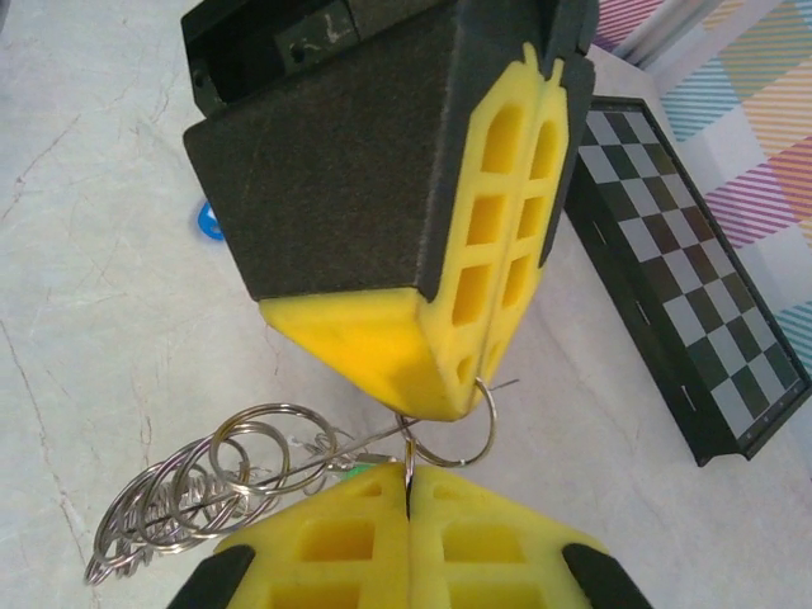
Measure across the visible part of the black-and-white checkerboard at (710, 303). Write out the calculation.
Real size ≈ 32.0 cm
Edge pixels: (601, 110), (769, 408)
Size in the image = sqrt((769 - 601)^2 + (408 - 110)^2) = 342 px
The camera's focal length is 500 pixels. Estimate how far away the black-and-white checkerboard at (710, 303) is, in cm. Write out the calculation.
Distance from the camera = focal length * real size / size in the image = 500 * 32.0 / 342 = 46.8 cm
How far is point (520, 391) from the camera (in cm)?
35.5
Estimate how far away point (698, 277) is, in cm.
46.4
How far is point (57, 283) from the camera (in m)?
0.237
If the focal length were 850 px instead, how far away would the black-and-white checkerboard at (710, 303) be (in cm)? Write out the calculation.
Distance from the camera = focal length * real size / size in the image = 850 * 32.0 / 342 = 79.5 cm
